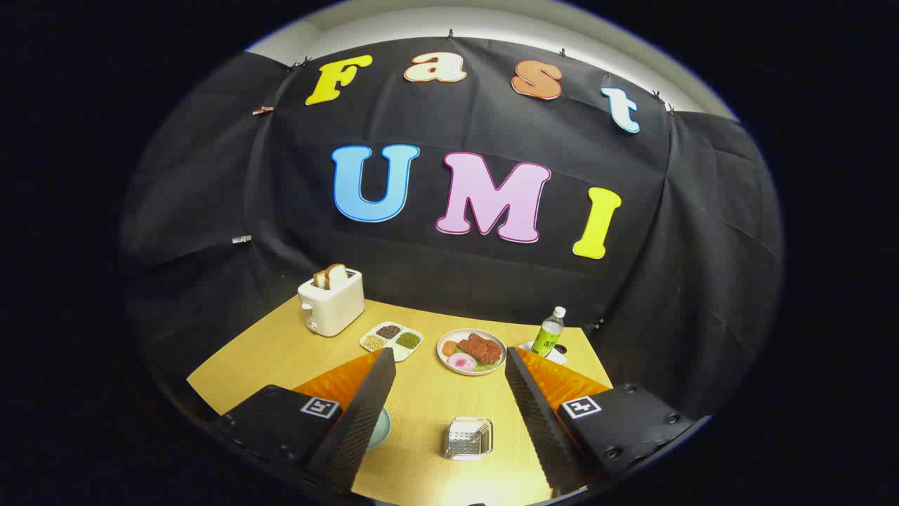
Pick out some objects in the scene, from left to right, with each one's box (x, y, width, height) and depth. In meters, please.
- white toaster: [298, 268, 67, 69]; 0.581 m
- bread slice: [324, 264, 24, 26]; 0.654 m
- blue letter U: [332, 144, 88, 78]; 0.696 m
- purple letter M: [436, 153, 115, 90]; 0.696 m
- plate of food: [437, 328, 69, 48]; 0.615 m
- green label bottle: [532, 306, 33, 51]; 0.522 m
- yellow letter I: [572, 187, 50, 72]; 0.674 m

